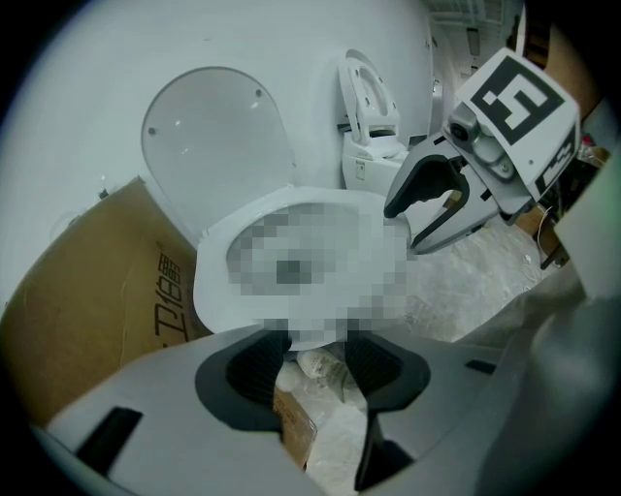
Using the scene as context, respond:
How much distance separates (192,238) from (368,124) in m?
0.876

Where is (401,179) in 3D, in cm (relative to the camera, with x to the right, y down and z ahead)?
(10.5, -8.3, 15.1)

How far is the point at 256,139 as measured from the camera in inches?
12.84

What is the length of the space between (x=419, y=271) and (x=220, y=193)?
88.5cm

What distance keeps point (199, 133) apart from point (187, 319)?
16.67 inches

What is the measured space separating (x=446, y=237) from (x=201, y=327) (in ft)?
1.483

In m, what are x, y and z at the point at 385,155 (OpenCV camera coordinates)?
(0.395, -0.515, 0.678)

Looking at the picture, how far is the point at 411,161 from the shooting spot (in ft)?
0.448

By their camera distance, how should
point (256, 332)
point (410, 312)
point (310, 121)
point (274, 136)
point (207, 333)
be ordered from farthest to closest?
point (310, 121), point (410, 312), point (274, 136), point (207, 333), point (256, 332)

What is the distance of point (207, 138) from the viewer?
0.252m

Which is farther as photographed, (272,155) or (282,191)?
(282,191)

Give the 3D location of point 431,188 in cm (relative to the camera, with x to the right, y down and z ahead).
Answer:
(15.1, -7.8, 15.1)

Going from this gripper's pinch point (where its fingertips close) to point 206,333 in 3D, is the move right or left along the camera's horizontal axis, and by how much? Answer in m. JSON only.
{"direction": "left", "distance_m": 0.254}

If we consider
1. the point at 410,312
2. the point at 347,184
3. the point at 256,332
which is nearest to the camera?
the point at 256,332

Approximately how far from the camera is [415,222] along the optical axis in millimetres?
763

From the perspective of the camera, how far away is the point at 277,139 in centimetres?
35.8

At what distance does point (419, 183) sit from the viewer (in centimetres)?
14.5

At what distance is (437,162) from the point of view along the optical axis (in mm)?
113

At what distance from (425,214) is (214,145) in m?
0.974

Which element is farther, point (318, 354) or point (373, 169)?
point (373, 169)

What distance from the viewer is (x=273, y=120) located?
323 millimetres

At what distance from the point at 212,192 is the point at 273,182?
0.175 meters

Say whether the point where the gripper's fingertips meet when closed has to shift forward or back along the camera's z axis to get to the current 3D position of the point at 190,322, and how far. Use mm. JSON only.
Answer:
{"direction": "forward", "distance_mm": 134}

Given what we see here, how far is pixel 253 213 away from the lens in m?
0.379

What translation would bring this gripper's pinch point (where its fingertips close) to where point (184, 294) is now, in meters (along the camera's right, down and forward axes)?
(-0.329, 0.062, 0.178)

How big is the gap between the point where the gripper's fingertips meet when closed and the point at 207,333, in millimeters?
329
